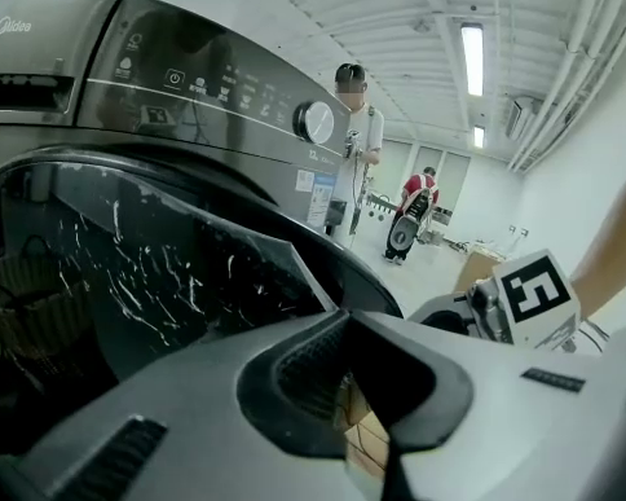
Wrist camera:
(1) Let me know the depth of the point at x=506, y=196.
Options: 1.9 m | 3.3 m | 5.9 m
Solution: 3.3 m
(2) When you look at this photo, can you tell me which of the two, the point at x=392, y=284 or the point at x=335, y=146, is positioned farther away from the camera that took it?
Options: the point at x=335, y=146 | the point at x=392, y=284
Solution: the point at x=392, y=284
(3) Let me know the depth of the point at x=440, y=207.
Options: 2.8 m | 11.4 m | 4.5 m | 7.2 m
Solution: 4.5 m
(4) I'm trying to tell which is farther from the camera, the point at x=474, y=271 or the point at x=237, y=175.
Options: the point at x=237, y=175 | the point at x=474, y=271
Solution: the point at x=474, y=271
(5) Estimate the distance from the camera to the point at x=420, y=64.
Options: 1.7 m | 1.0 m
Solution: 1.7 m
